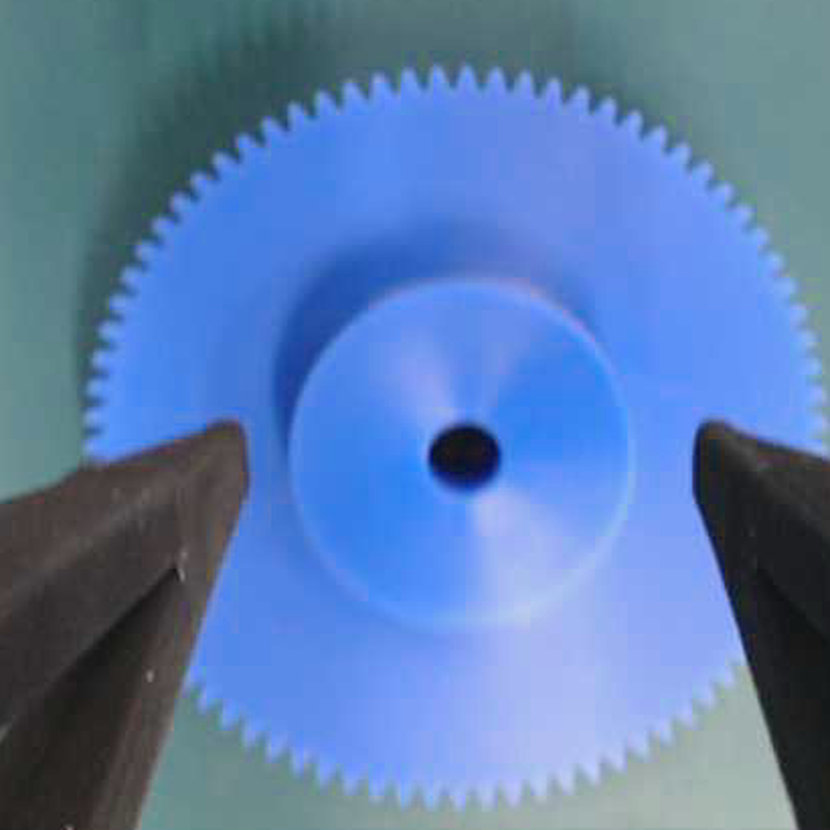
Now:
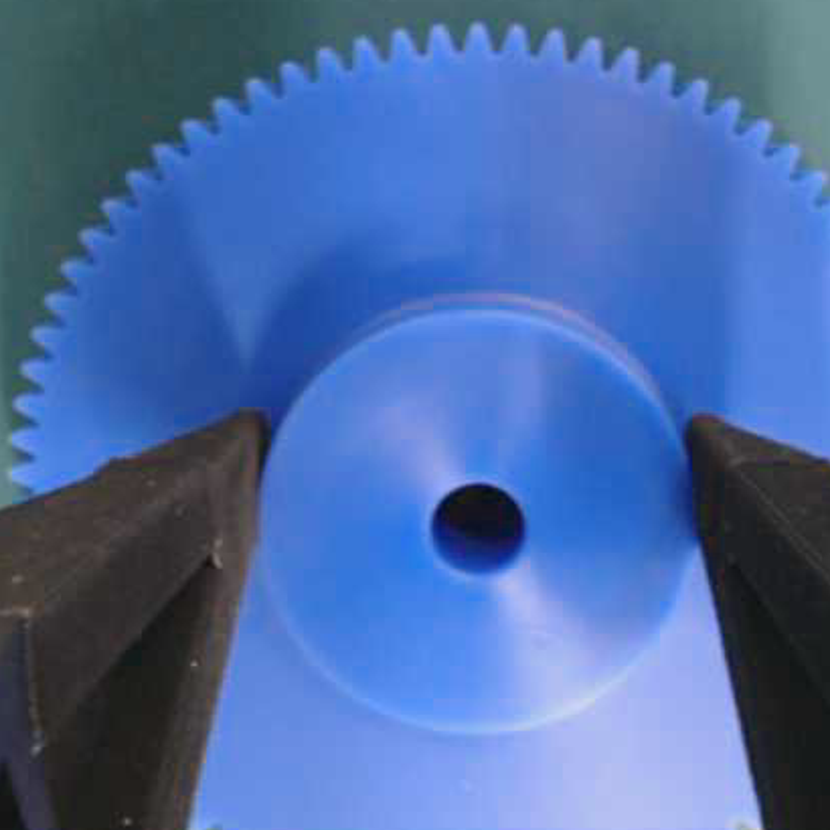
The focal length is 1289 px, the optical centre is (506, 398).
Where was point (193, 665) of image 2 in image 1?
moved
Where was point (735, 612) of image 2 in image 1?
on the gripper
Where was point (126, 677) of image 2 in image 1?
on the gripper
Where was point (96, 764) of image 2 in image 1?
on the gripper
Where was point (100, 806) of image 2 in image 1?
on the gripper
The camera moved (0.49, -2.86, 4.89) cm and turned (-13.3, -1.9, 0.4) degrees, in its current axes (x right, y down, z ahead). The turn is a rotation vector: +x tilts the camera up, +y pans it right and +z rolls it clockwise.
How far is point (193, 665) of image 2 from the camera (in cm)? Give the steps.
Same point in image 1: it moved, so can't triangulate
Depth ≈ 14.2 cm
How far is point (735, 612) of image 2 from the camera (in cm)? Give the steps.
Same point in image 1: it moves with the camera, so can't triangulate
Depth ≈ 14.7 cm
